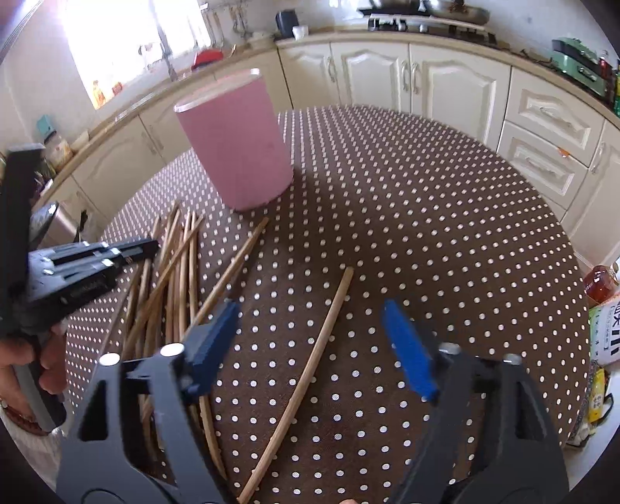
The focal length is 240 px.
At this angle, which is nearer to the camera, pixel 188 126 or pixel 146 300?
pixel 188 126

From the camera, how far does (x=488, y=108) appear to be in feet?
1.95

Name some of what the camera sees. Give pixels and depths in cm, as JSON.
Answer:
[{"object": "dotted bench", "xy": [426, 217], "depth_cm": 17.0}, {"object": "lone chopstick", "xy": [310, 372], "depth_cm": 11.6}]

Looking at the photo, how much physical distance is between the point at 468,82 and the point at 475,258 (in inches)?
33.82

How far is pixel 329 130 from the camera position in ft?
0.94

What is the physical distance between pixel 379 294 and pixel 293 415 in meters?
0.09

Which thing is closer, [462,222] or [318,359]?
[318,359]

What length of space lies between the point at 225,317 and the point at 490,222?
0.20 metres

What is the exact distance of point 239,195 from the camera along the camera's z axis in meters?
0.21

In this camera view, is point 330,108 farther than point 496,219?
Yes

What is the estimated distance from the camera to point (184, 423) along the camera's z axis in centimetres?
4.0

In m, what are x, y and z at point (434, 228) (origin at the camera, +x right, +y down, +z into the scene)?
(0.092, -0.008, 0.163)

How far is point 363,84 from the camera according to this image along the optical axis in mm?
936

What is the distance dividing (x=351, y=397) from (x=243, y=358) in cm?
6.9

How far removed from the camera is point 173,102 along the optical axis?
85.9 cm

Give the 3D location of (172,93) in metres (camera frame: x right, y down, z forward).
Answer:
(-0.655, -0.687, 0.830)

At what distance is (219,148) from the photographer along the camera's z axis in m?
0.17

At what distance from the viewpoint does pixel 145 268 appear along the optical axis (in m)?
0.19
